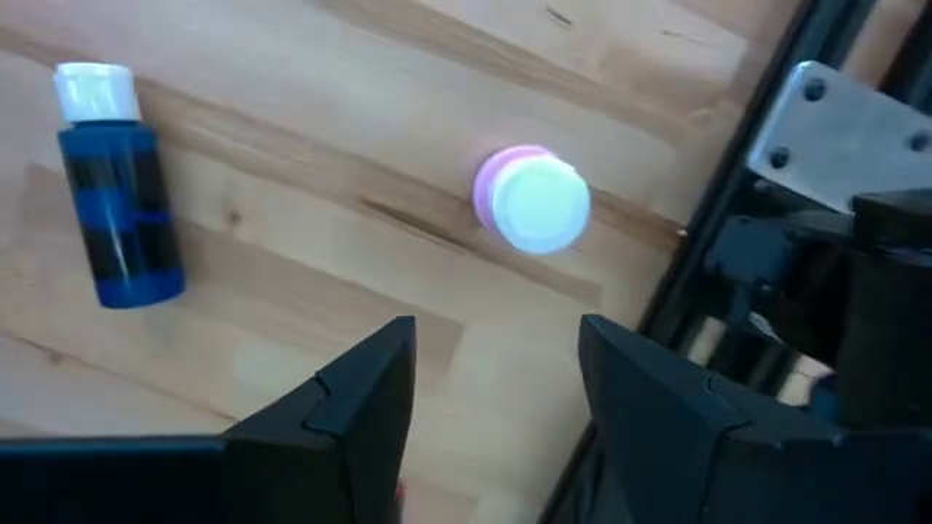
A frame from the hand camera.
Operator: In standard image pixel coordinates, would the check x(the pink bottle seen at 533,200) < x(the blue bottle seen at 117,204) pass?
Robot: no
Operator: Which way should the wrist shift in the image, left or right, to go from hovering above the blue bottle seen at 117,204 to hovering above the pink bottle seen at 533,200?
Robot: right
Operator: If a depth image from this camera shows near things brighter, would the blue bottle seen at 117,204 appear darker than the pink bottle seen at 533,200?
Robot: yes
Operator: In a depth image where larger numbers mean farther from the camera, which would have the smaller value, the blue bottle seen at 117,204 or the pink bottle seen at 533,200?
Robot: the pink bottle
